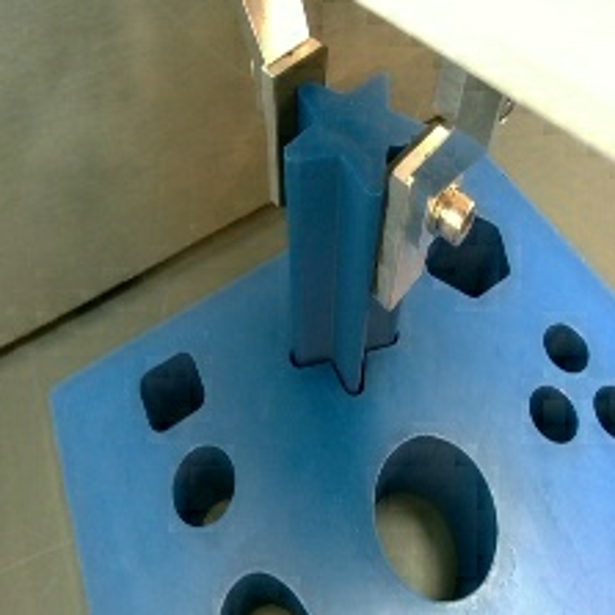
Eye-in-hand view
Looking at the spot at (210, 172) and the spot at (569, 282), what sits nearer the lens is the spot at (569, 282).
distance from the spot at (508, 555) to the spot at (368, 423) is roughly 5.9 cm
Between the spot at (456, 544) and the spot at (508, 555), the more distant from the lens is the spot at (456, 544).
